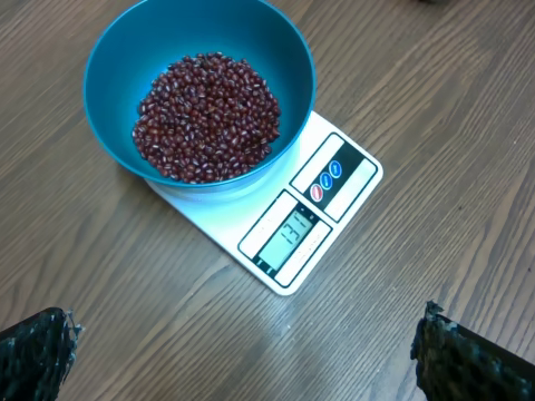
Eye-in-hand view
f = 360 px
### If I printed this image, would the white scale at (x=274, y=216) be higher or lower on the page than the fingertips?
Higher

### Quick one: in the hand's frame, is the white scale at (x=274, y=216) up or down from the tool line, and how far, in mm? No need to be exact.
Down 77 millimetres

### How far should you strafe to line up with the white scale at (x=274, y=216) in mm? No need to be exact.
Right 23 millimetres

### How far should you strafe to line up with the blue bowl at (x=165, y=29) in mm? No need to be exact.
Left 69 millimetres

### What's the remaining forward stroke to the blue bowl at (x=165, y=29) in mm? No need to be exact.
263 millimetres

